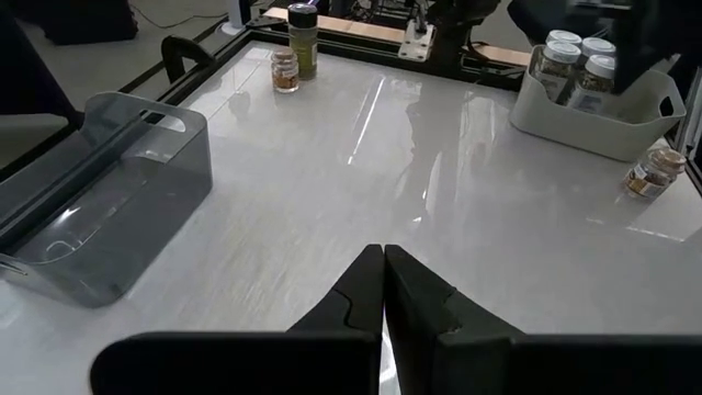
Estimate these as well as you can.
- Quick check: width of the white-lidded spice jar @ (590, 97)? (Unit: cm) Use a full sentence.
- The breadth of the white-lidded spice jar @ (590, 97) is about 4.3 cm.
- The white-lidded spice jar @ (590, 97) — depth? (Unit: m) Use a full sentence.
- The camera is separated from the white-lidded spice jar @ (590, 97) by 0.462 m.
